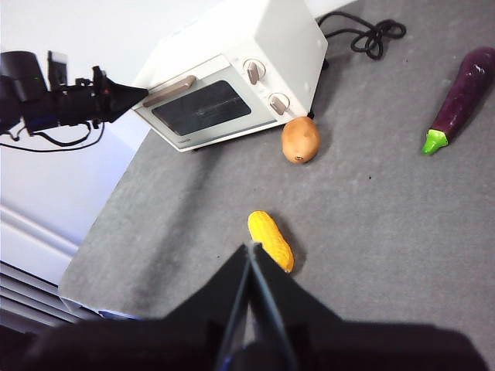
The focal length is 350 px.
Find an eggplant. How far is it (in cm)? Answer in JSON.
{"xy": [475, 77], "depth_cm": 44.2}
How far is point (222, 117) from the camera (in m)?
0.697
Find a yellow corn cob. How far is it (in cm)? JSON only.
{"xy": [264, 229], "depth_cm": 51.4}
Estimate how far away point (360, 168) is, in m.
0.516
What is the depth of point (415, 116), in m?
0.513
